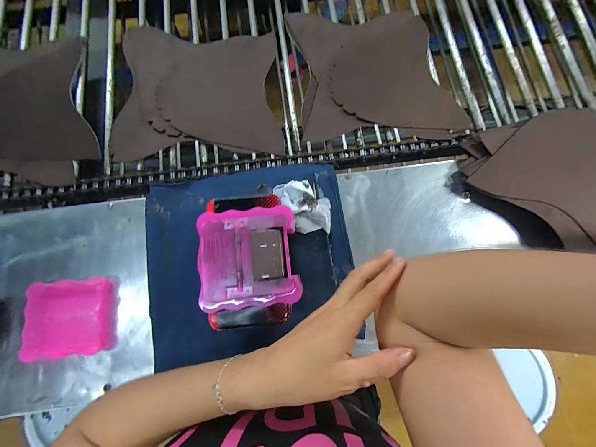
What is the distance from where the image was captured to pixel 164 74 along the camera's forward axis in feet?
1.594

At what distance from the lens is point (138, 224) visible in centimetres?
39.9

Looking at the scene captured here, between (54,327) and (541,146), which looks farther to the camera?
(541,146)

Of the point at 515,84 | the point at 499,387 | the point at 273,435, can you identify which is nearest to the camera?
the point at 499,387

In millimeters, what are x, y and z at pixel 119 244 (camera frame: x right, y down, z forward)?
(-280, 33, 395)

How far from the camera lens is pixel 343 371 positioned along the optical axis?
18.8cm

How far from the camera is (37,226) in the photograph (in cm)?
41.3

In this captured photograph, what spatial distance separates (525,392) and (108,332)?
1048 mm

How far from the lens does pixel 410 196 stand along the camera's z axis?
1.402 feet

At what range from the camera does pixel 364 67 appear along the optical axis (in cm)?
49.1

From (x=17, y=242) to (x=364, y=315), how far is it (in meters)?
0.545

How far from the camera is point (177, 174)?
456mm

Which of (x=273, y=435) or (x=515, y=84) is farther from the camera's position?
(x=515, y=84)

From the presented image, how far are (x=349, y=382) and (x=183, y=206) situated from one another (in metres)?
0.340

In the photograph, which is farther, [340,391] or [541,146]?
[541,146]

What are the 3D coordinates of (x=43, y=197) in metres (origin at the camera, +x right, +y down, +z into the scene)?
(-0.450, -0.046, 0.446)

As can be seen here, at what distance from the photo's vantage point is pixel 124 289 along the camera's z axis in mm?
387

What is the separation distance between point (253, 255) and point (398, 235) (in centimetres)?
25.5

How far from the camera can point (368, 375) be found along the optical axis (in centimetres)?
18.8

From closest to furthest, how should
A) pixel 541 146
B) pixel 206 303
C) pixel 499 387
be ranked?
pixel 499 387 → pixel 206 303 → pixel 541 146

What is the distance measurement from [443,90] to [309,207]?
37.6cm

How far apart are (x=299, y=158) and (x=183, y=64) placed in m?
0.303

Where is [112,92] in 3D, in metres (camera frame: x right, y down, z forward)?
(-0.358, -0.253, 0.488)
